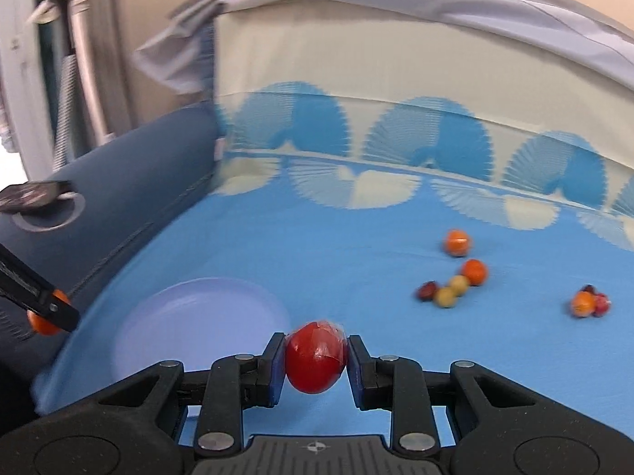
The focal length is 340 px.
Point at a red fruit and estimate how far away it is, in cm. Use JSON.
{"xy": [316, 348], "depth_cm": 12.5}
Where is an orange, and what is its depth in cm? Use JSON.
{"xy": [474, 270], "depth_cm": 42.2}
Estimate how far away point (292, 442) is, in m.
0.06
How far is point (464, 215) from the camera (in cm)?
56.7
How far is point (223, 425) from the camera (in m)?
0.06
